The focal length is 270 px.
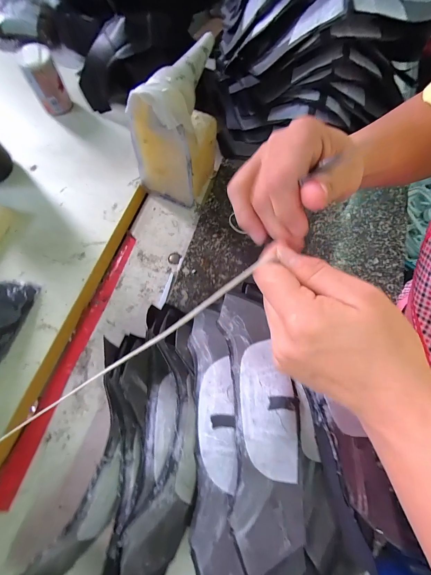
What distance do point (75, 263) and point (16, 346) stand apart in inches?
6.27

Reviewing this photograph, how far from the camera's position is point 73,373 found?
16.56 inches

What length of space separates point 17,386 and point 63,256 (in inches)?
8.48

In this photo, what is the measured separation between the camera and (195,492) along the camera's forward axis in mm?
308

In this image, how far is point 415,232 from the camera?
782mm

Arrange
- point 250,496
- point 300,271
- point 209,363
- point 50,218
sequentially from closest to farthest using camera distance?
point 300,271, point 250,496, point 209,363, point 50,218

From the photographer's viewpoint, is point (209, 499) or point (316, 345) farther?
point (209, 499)

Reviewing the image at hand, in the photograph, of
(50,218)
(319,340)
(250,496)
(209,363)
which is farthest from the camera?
(50,218)

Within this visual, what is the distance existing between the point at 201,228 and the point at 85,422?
0.366m

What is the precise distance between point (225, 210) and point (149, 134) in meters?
0.179

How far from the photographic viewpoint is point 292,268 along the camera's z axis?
15.5cm

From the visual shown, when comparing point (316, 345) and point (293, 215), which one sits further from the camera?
point (293, 215)

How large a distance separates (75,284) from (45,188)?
0.733 ft

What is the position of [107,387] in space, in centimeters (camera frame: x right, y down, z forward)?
(-12.8, 11.9, 31.9)

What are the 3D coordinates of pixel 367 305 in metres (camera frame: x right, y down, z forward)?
(0.074, 0.009, 0.130)

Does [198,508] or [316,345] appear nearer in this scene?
[316,345]

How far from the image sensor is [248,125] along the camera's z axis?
20.80 inches

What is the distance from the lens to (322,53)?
1.279 ft

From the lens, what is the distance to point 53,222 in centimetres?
49.6

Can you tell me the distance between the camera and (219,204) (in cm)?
51.3

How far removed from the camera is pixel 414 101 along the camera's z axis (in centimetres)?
26.7

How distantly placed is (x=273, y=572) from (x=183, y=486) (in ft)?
0.381

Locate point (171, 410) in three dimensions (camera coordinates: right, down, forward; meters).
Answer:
(-0.054, 0.153, 0.332)
